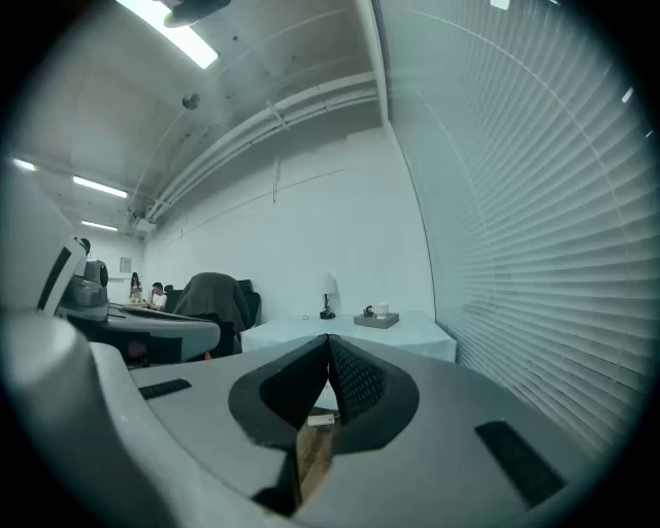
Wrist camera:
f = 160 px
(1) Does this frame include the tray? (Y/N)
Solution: Y.
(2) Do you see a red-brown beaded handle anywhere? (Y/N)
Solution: N.
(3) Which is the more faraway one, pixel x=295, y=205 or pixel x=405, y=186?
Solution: pixel x=295, y=205
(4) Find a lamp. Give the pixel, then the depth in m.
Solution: x=325, y=291, 1.22 meters
